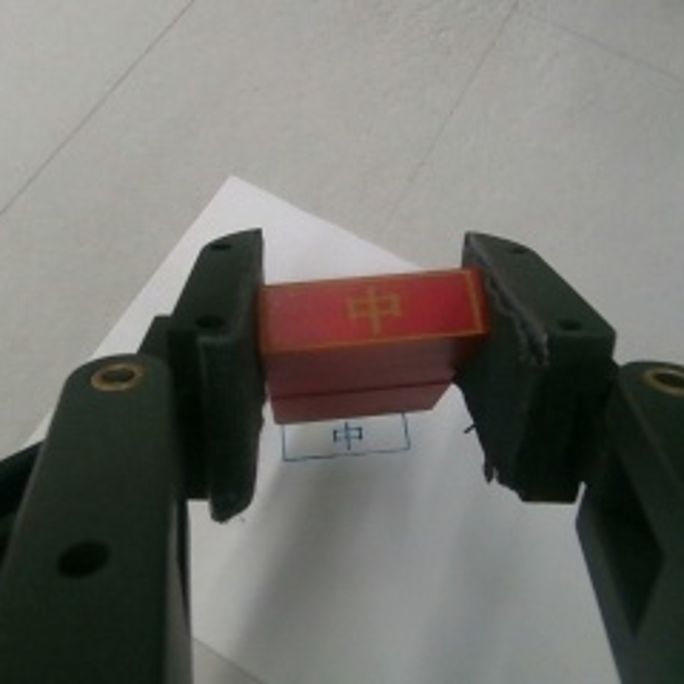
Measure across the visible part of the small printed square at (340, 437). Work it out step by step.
Actual size ≈ 2.9 cm
Edges: (284, 443), (407, 432)
Apparent size = √((407 − 284)² + (443 − 432)²) = 123 px
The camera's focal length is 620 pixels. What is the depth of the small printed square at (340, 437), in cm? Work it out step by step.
Depth = focal length × actual size / apparent size = 620 × 2.9 / 123 = 14.6 cm
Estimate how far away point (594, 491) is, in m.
0.08
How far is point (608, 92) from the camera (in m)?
0.19
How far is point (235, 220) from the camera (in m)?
0.17
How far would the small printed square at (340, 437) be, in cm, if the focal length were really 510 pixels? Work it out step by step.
Depth = focal length × actual size / apparent size = 510 × 2.9 / 123 = 12.0 cm
